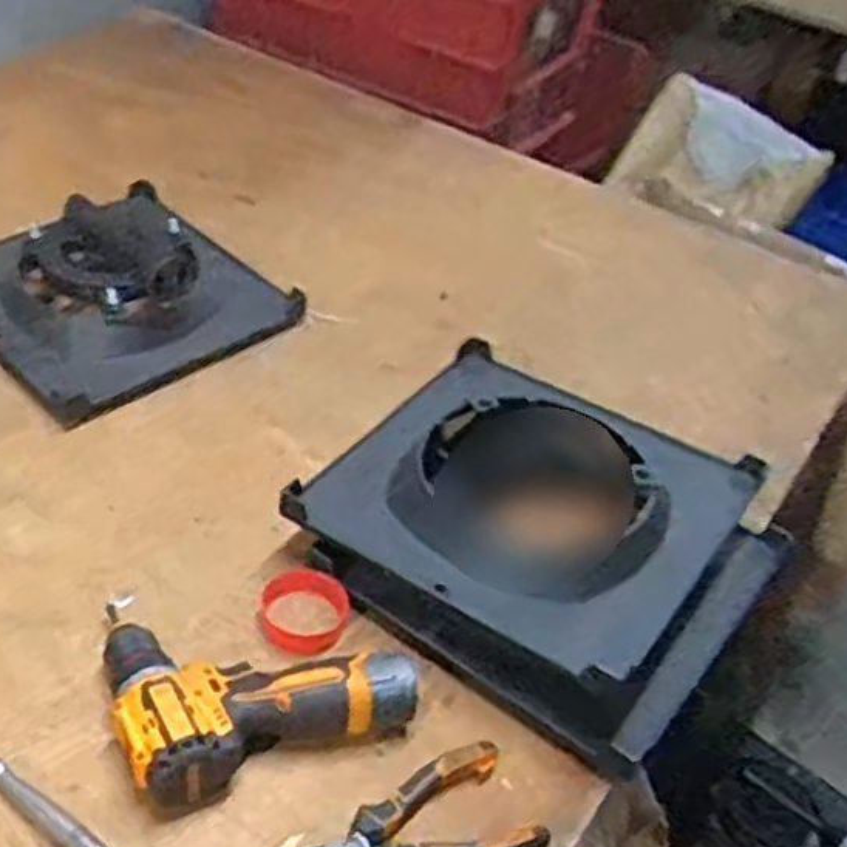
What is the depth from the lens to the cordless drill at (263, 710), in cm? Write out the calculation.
Edges: (101, 655), (417, 709)
True span parallel to the image plane ≈ 23.9 cm
Span in pixels = sqrt((417 - 101)^2 + (709 - 655)^2) = 321 px
Focal length ≈ 1020 px
Depth = focal length * true span / span in pixels = 1020 * 23.9 / 321 = 75.9 cm
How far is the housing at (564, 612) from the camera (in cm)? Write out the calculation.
Edges: (285, 485), (659, 742)
True span parallel to the image plane ≈ 37.9 cm
Span in pixels = sqrt((659 - 285)^2 + (742 - 485)^2) = 454 px
Depth = focal length * true span / span in pixels = 1020 * 37.9 / 454 = 85.1 cm
